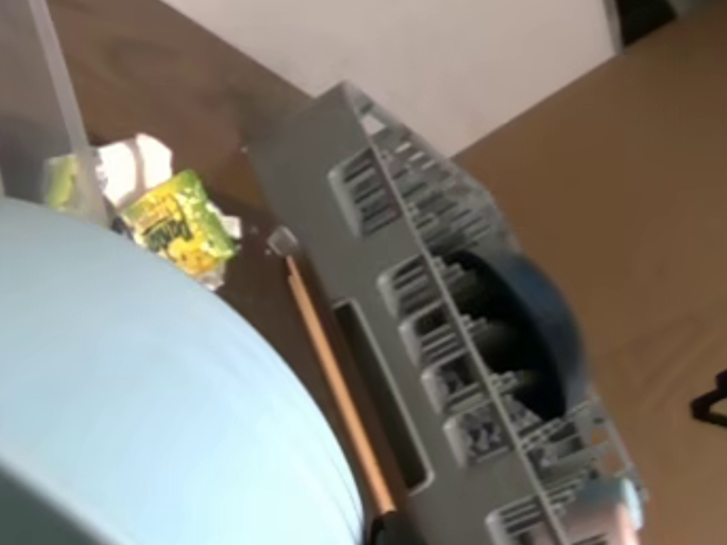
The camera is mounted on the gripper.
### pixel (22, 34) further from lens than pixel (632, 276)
no

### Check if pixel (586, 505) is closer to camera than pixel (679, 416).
yes

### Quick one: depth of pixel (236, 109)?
61.9 centimetres

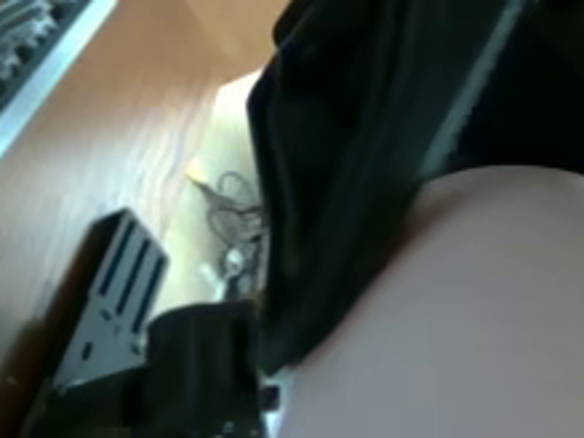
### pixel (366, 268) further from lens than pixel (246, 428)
no

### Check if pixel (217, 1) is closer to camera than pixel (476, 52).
no

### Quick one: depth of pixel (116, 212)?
69.7 centimetres

